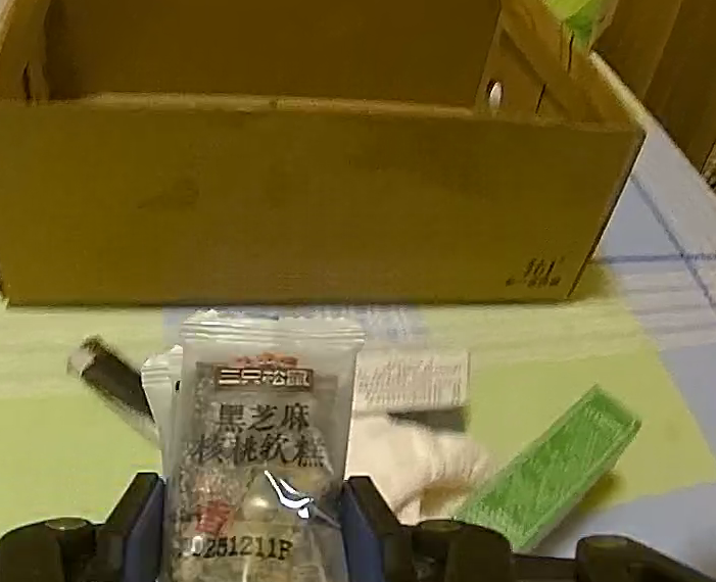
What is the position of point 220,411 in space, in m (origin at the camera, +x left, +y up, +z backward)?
(0.028, -0.024, -0.151)

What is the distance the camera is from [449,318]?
1.455 ft

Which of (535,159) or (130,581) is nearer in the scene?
(130,581)

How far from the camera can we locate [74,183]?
13.17 inches

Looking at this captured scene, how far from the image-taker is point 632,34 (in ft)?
3.108

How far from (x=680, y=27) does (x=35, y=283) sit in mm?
936

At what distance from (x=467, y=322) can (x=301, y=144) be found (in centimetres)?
15.9

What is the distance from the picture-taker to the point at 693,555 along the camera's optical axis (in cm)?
35.2

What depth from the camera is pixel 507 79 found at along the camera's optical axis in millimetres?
534

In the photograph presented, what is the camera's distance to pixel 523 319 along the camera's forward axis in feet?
1.486

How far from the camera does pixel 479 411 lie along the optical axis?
397mm

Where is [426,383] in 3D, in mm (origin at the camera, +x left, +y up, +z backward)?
(-33, -44, -361)

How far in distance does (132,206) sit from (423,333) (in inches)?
6.97

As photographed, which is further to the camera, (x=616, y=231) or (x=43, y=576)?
(x=616, y=231)

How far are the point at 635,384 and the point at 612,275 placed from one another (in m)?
0.093

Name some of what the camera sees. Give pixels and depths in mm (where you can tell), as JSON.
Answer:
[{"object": "clear snack packet", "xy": [263, 505]}, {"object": "green flat box", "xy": [553, 464], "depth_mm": 310}, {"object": "open cardboard box", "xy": [298, 198], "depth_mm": 365}, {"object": "black-and-white packet", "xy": [107, 378], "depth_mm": 360}, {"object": "white cloth", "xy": [415, 464], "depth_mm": 304}]

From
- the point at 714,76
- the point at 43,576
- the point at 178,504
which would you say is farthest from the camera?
the point at 714,76

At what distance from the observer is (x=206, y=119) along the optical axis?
322 millimetres
